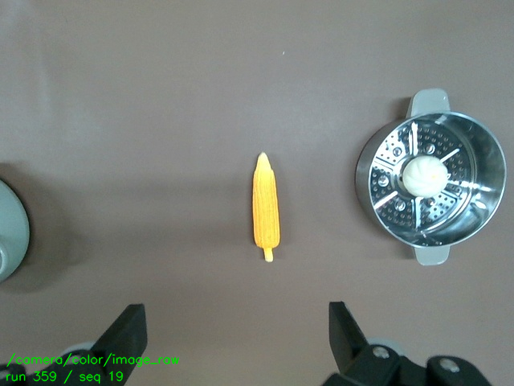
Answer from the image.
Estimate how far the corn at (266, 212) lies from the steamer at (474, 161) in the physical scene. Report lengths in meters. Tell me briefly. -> Approximately 0.401 m.
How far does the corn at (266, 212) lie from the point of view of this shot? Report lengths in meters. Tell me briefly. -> Somewhere near 0.579 m.
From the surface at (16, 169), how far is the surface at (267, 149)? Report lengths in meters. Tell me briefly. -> Just about 0.498 m.
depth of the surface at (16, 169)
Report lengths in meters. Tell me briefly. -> The depth is 0.608 m.
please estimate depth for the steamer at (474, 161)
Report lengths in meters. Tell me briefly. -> That's 0.578 m.
